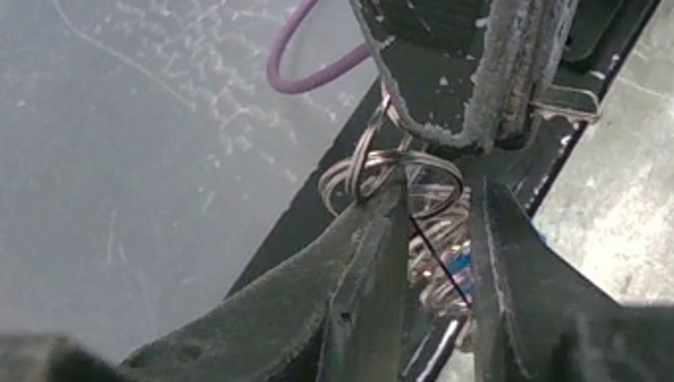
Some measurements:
- how about the point at (139, 171), is it farther than 40 inches from the camera
(A) No
(B) Yes
- A
- I need to know if the point at (174, 62) is closer than 13 inches to the camera.
(A) No
(B) Yes
- A
- distance the point at (578, 181) and the point at (129, 141)
(A) 11.0 inches
(B) 6.5 inches
- A
- Let me know the depth of the point at (503, 68).
(A) 4.0 inches
(B) 6.0 inches
(C) 8.9 inches
- A
- How far into the scene is the point at (2, 129), counting from the camera?
(A) 16.7 inches
(B) 23.7 inches
(C) 33.6 inches
- B
- depth of the point at (129, 141)
(A) 10.3 inches
(B) 21.3 inches
- B
